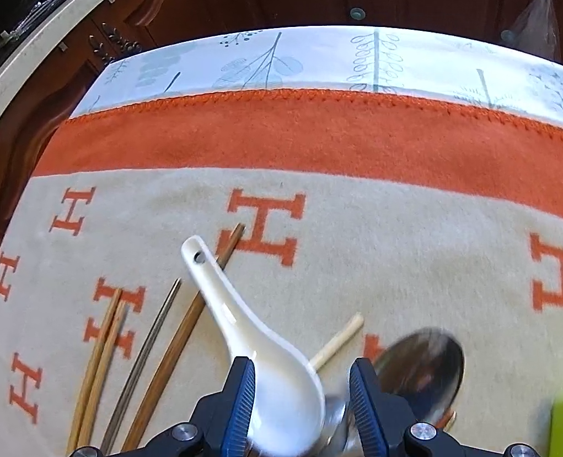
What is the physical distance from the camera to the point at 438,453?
0.193 ft

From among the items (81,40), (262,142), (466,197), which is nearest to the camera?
(466,197)

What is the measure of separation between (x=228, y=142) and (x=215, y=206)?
0.169 feet

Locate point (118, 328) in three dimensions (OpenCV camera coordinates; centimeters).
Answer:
(-10.0, 5.7, 18.3)

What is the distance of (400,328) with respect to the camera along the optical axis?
0.145 meters

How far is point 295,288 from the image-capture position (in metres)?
0.167

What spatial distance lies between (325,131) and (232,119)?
0.070 metres

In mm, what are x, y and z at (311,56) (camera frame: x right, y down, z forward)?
(23, -146, 258)

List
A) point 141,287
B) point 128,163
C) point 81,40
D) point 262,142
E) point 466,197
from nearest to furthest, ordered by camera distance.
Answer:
1. point 466,197
2. point 141,287
3. point 262,142
4. point 128,163
5. point 81,40

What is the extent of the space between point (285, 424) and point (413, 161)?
15.6 cm

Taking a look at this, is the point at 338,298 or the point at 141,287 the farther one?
the point at 141,287

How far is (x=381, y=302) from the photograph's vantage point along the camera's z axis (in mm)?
153

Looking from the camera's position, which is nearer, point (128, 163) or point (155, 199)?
point (155, 199)

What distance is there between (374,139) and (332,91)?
0.177ft

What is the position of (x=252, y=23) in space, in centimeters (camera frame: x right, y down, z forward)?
(-8.3, -56.3, 79.7)

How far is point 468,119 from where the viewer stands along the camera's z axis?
0.191 meters

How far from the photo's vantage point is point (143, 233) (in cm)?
21.0

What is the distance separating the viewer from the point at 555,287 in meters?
0.132

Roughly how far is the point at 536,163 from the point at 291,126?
0.162 metres

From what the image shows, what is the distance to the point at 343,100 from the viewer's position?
8.66 inches

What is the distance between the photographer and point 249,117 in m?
0.233

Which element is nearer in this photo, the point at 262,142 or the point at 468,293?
the point at 468,293

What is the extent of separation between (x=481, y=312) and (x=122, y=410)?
0.201 metres
